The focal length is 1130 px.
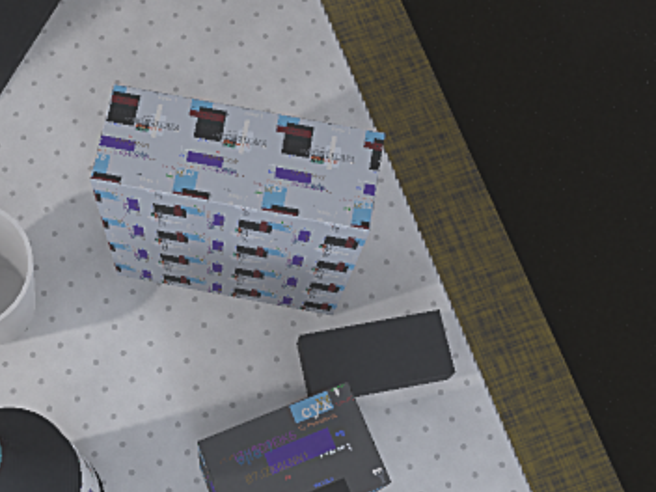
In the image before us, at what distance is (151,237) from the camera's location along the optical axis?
729 millimetres

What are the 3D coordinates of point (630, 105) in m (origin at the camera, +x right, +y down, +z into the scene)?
(0.307, -0.144, 1.175)

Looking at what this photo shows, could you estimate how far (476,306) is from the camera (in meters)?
1.60

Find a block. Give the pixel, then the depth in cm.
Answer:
(377, 355), 80.9 cm

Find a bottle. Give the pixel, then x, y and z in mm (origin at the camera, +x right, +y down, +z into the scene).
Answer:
(15, 483), at (-157, 119, 559)

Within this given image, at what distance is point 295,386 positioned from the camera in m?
0.83

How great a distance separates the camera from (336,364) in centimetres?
80.4

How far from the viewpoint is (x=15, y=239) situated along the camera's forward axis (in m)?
0.76

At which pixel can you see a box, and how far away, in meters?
(233, 198), 0.645 meters

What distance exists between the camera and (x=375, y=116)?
1.67m

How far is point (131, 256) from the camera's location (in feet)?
2.56

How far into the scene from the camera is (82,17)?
0.90 m
